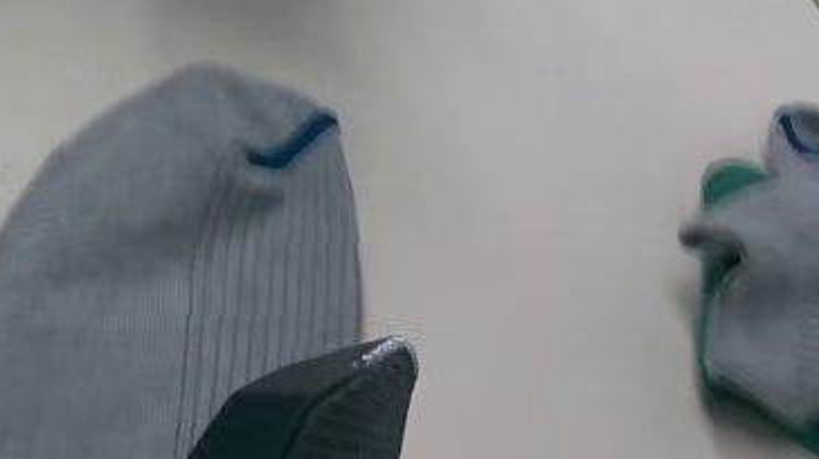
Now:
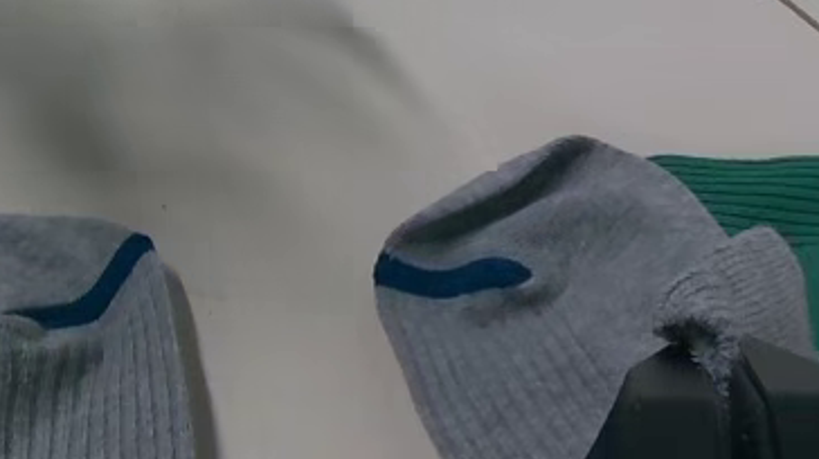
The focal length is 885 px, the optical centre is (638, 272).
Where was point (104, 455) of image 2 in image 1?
[285, 270]
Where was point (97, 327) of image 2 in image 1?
[280, 175]
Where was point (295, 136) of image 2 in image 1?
[449, 67]
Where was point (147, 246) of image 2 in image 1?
[331, 122]
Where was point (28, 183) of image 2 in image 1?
[234, 47]
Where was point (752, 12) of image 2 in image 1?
out of view
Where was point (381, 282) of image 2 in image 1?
moved
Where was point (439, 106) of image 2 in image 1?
[567, 75]
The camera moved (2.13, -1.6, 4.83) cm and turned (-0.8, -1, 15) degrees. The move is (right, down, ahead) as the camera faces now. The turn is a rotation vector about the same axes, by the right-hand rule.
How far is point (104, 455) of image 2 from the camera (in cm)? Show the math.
In image 1: (285, 270)
Lens distortion: small
Corrected for the turn = (285, 270) rotated by (0.8, 1, -15) degrees = (313, 347)
Shift in x = 313 - 104 = 209 px
Pixels from centre = 313 - 638 = -325 px
Depth = (focal length * move right - pixels from centre * move ahead) / shift = (885 * 2.13 - (-325) * 4.83) / 209 = (1885.05 - (-1569.75)) / 209 = 3454.8 / 209 = 16.5 cm
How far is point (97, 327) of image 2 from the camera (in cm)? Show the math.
In image 1: (280, 175)
Lens distortion: small
Corrected for the turn = (280, 175) rotated by (0.8, 1, -15) degrees = (283, 257)
Shift in x = 283 - 97 = 186 px
Pixels from centre = 283 - 638 = -355 px
Depth = (focal length * move right - pixels from centre * move ahead) / shift = (885 * 2.13 - (-355) * 4.83) / 186 = (1885.05 - (-1714.65)) / 186 = 3599.7 / 186 = 19.4 cm
